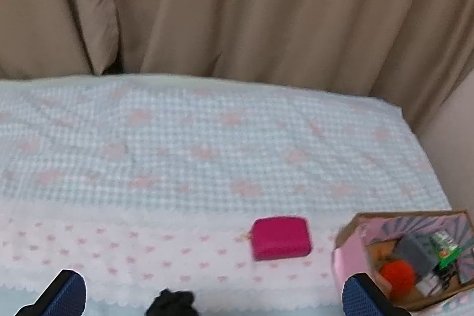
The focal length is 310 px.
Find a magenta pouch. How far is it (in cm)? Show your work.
Position in the image: (281, 237)
Opposite edges: (249, 240), (310, 234)
Span in pixels = sqrt((310 - 249)^2 + (240 - 234)^2) = 61 px
Actual span: about 10.9 cm
Depth = focal length * actual span / span in pixels = 310 * 10.9 / 61 = 55.4 cm
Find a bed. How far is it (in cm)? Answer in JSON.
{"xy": [125, 181], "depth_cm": 59.6}
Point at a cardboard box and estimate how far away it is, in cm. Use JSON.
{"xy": [465, 276], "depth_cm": 49.2}
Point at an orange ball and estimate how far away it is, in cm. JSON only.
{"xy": [397, 274], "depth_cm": 47.1}
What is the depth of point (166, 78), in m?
0.750
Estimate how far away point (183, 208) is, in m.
0.577
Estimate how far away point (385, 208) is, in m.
0.621
